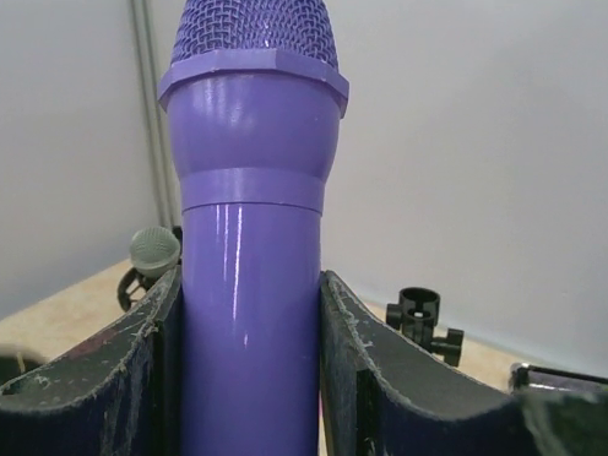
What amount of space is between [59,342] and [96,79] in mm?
449

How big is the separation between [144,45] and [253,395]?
37.13 inches

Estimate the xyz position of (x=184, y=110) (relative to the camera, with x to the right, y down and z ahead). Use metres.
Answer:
(-0.029, -0.028, 0.125)

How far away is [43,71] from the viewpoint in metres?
0.81

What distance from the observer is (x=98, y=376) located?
0.08m

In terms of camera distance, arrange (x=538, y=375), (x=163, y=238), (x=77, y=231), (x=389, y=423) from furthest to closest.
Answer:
(x=77, y=231)
(x=538, y=375)
(x=163, y=238)
(x=389, y=423)

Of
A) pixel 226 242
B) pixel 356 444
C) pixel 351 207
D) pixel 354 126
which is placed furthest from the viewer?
pixel 351 207

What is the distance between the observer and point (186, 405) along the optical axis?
0.12m

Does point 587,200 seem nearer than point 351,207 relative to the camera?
Yes

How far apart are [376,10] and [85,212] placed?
0.61m

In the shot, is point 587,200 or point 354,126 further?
point 354,126

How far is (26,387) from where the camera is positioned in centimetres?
7.0

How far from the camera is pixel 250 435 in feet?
0.38

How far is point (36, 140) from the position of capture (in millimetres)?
828

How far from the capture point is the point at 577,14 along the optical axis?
1.850 ft

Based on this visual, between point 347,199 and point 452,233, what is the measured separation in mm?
168

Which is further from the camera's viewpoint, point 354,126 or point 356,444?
point 354,126

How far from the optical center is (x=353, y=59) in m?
0.73

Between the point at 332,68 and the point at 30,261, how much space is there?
88.6 cm

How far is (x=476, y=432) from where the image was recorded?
4.6 centimetres

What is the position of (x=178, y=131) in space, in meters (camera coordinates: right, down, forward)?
(-0.031, -0.024, 0.128)

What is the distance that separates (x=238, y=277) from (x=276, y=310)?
11 millimetres

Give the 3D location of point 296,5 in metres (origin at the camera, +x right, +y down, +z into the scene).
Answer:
(-0.002, -0.055, 0.129)
